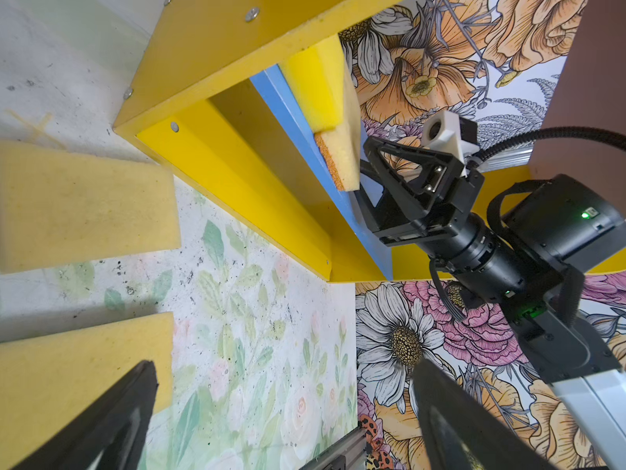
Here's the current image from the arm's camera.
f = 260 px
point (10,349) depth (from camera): 12.6 cm
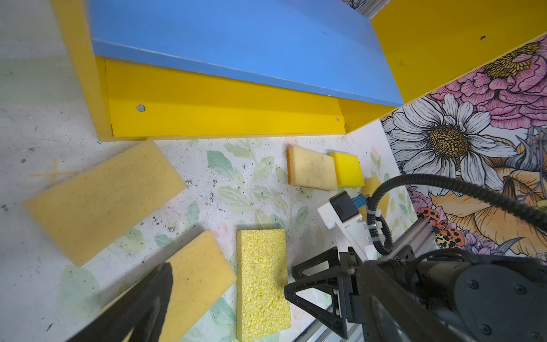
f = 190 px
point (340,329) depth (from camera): 21.6 cm
